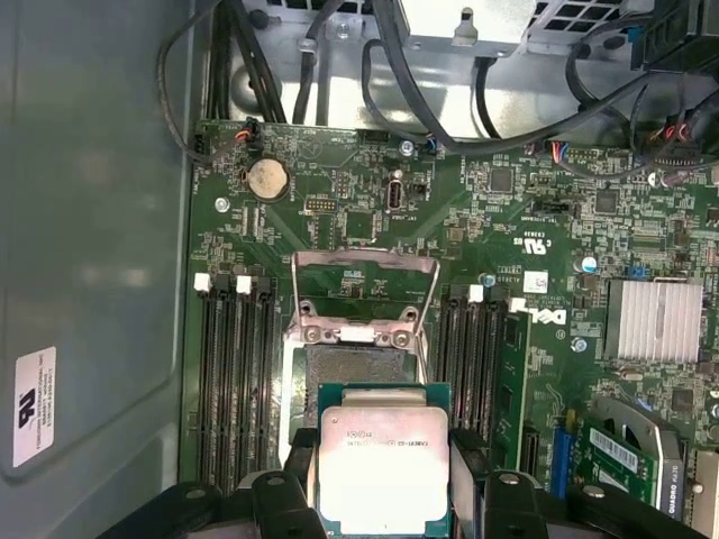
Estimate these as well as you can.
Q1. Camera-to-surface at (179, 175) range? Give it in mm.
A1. Around 222 millimetres.

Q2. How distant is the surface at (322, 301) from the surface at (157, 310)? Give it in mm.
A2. Around 81 millimetres.

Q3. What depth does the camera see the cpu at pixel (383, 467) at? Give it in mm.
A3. Around 148 millimetres.

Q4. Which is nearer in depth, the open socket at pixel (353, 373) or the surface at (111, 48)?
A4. The surface at (111, 48).

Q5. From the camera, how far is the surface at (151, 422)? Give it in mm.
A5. Around 207 millimetres.

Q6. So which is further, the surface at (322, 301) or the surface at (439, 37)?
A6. The surface at (322, 301).

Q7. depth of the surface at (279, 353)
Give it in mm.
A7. Around 235 millimetres.

